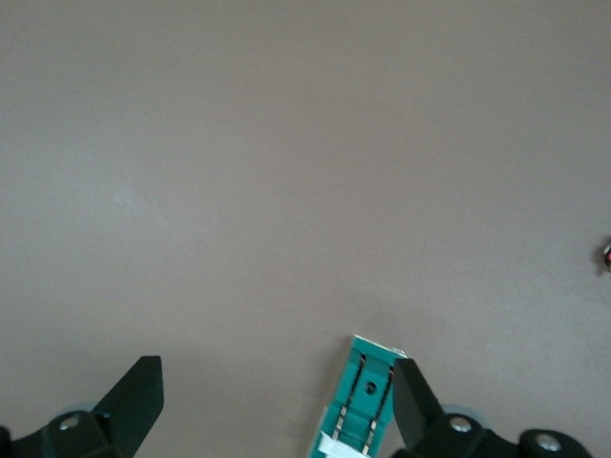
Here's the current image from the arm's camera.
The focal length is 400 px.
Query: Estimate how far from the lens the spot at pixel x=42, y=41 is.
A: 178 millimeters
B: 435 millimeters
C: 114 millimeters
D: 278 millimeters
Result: B
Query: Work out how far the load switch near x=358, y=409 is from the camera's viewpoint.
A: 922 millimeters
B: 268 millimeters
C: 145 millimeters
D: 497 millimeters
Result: B
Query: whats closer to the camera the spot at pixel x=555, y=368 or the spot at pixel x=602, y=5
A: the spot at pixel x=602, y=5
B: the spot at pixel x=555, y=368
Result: B
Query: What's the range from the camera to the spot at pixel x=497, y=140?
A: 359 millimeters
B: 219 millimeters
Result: A
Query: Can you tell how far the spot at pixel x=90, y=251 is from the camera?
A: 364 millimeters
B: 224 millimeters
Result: A
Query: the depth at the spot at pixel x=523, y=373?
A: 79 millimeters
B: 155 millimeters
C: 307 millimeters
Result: C
